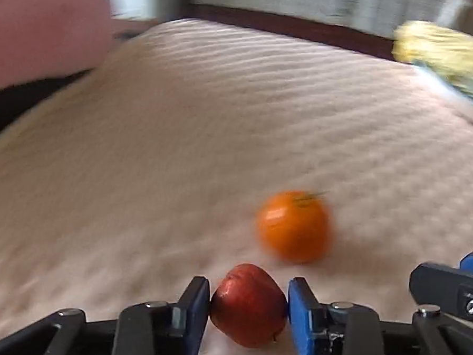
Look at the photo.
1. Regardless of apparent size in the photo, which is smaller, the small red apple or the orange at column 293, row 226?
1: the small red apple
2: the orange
1
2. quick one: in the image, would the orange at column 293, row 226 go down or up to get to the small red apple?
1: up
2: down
2
